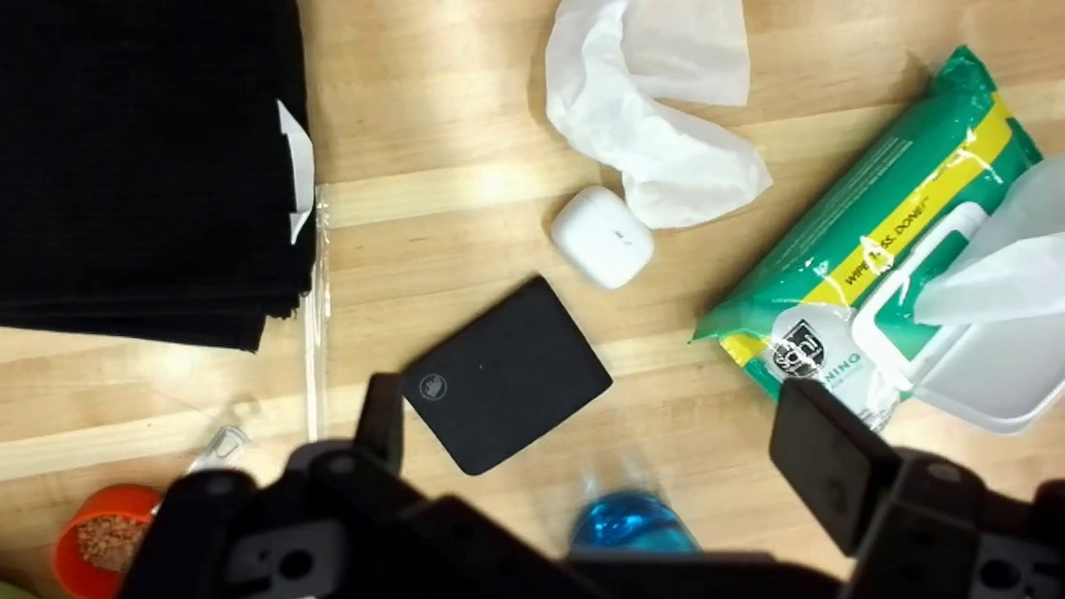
I'm about to grab the black slab at x=514, y=379. How wide is it? Write numbers in words.
twelve centimetres
Where along the depth axis is the green pack at x=868, y=242, counting from the camera? Write numbers in words.
forty-one centimetres
What's the distance from my viewpoint to the black slab at x=514, y=379? Write numbers in words.
forty-five centimetres
